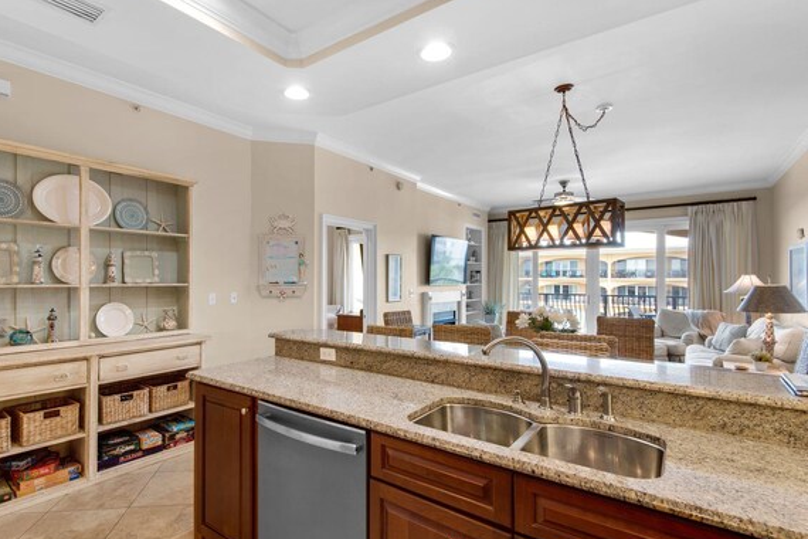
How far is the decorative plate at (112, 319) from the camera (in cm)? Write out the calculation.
Endpoints: (94, 319), (134, 319)
True span ≈ 29.4 cm
Span in the image = 134 − 94 = 40 px
Focal length ≈ 440 px
Distance = focal length × true span ÷ span in the image = 440 × 29.4 ÷ 40 = 323.4 cm
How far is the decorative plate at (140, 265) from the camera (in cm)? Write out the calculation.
Endpoints: (122, 267), (158, 267)
True span ≈ 28.0 cm
Span in the image = 158 − 122 = 36 px
Distance = focal length × true span ÷ span in the image = 440 × 28.0 ÷ 36 = 342.2 cm
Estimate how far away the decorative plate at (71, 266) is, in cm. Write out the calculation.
Endpoints: (50, 265), (97, 265)
True span ≈ 31.5 cm
Span in the image = 97 − 50 = 47 px
Distance = focal length × true span ÷ span in the image = 440 × 31.5 ÷ 47 = 294.9 cm
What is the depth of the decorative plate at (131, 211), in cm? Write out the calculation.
Endpoints: (112, 213), (148, 213)
True span ≈ 26.9 cm
Span in the image = 148 − 112 = 36 px
Distance = focal length × true span ÷ span in the image = 440 × 26.9 ÷ 36 = 328.8 cm
